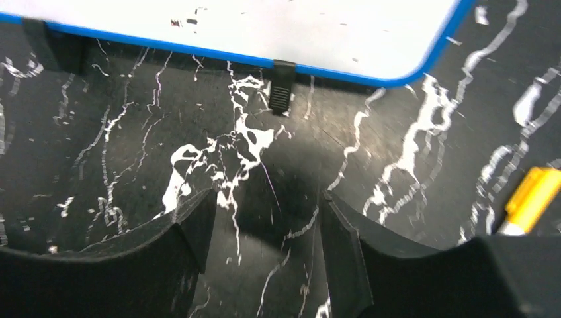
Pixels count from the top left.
depth of the yellow-capped marker seen at <532, 195>
I need it in millimeters. Return JSON. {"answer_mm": 175}
Estimate the camera's range to the blue-framed whiteboard seen at <264, 20>. I need it in millimeters. Return JSON. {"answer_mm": 146}
Where along the depth axis is the surface at <114, 255>, counting from the camera? I need it in millimeters. Return JSON. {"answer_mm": 65}
How far from the camera would you say the surface at <241, 282> is? I need it in millimeters. Return JSON. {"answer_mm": 201}
Please report the distance between the lens and the surface at <399, 239>. I need it in millimeters. Return JSON. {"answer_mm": 84}
does the surface at <259, 61> exceed 200mm in distance from the camera
Return JSON. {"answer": false}
